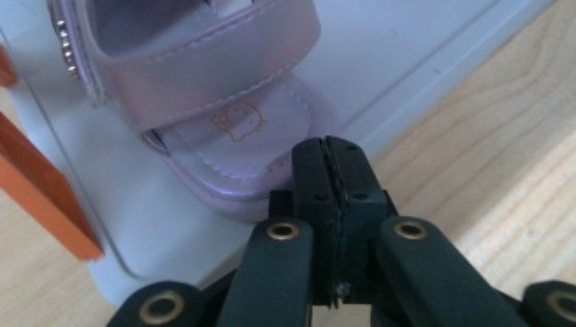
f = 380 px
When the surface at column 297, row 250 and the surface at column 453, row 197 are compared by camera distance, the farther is the surface at column 453, row 197.
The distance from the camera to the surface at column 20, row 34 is 19.9 cm.
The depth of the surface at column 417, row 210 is 12.5 cm.
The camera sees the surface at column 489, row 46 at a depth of 14.6 cm.
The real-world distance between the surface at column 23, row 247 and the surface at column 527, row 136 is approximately 18.9 cm.
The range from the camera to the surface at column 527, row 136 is 13.0 cm.
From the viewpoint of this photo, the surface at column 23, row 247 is 14.6 cm away.
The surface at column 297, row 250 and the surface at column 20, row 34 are 21.7 cm apart.
